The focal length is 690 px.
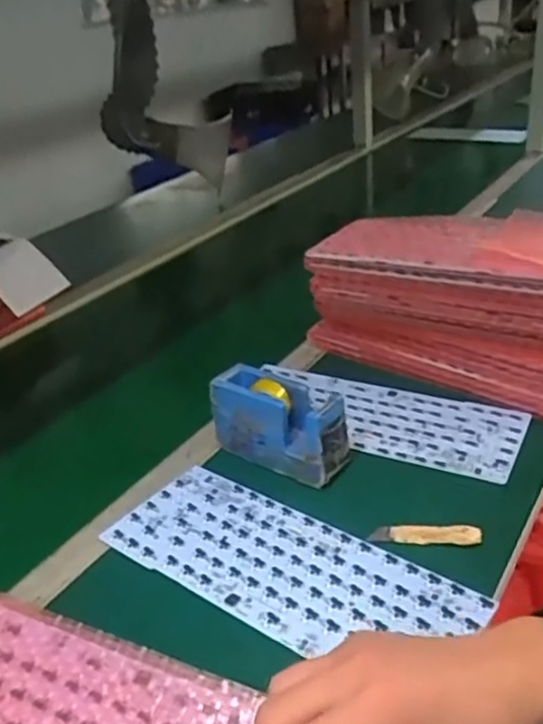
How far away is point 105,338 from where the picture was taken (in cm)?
148.7

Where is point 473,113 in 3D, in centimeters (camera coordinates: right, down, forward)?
(73.8, -89.9, 257.5)

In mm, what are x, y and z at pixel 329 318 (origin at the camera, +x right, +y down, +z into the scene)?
(69, -51, 824)

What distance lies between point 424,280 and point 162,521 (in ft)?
1.164

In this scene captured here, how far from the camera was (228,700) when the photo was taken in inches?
15.97

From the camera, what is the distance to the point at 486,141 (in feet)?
6.094

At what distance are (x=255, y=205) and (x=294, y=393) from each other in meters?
0.888

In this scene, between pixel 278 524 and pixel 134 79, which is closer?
pixel 278 524

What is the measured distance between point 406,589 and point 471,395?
0.284 m

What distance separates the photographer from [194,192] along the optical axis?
5.091ft

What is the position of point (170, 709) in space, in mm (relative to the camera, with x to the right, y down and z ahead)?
(-62, 212, 406)

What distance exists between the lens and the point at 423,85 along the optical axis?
2.246 metres

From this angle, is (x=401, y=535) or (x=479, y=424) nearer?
(x=401, y=535)

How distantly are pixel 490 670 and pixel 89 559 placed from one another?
0.349 meters

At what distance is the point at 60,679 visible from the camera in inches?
16.99

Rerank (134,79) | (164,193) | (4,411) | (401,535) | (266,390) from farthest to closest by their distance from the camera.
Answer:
1. (164,193)
2. (134,79)
3. (4,411)
4. (266,390)
5. (401,535)

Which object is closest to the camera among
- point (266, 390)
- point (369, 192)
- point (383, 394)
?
point (266, 390)

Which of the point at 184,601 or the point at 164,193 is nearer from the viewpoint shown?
the point at 184,601

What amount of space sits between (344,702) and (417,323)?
487mm

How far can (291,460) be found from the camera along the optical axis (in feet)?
2.058

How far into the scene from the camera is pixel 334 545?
1.815ft

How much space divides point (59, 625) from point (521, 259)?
51.6 cm

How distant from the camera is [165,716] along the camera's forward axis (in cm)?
40.2
